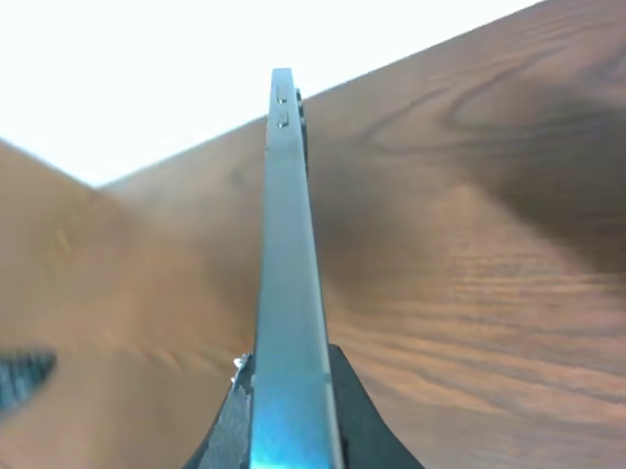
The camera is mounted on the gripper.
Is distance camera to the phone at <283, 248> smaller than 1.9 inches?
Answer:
No
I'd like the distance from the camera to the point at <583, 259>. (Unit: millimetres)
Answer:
~280 millimetres
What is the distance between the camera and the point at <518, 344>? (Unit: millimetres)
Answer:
~280 millimetres
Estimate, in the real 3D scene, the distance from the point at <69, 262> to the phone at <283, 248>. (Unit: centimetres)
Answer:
~84.4 centimetres
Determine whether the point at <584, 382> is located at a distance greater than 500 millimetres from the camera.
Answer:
No
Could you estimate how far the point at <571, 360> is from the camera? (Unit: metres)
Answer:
~0.260 metres
